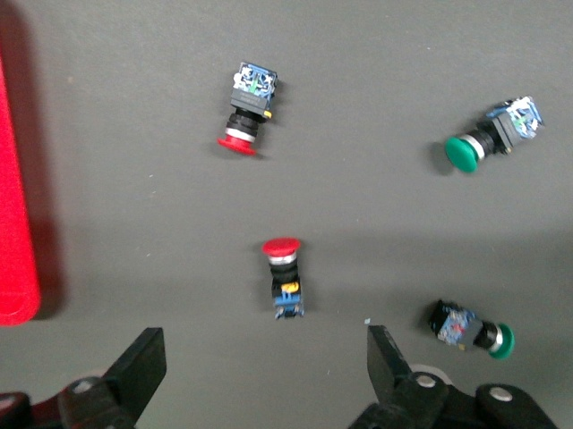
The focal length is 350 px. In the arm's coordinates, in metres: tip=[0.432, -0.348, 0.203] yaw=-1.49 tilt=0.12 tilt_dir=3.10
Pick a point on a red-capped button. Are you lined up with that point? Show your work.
Red-capped button: at (283, 246)
Where the gripper would land: (282, 238)
Gap right in the image ≈ 0.002 m
Gap up in the image ≈ -0.004 m
Image right, in the arm's axes = (cos(yaw), sin(yaw)) = (cos(-1.49), sin(-1.49)) = (0.081, -0.997)
Image up, in the arm's axes = (-sin(yaw), cos(yaw)) = (0.997, 0.081)
Move = gap right · image right + gap up · image up = 0.002 · (0.081, -0.997) + (-0.004) · (0.997, 0.081) = (-0.004, -0.002) m
New position = tip + move = (0.432, -0.348) + (-0.004, -0.002) = (0.428, -0.350) m
Distance to move = √((-0.004)² + (-0.002)²) = 0.004 m
Lined up (within 0.02 m)? 0.004 < 0.02, so yes
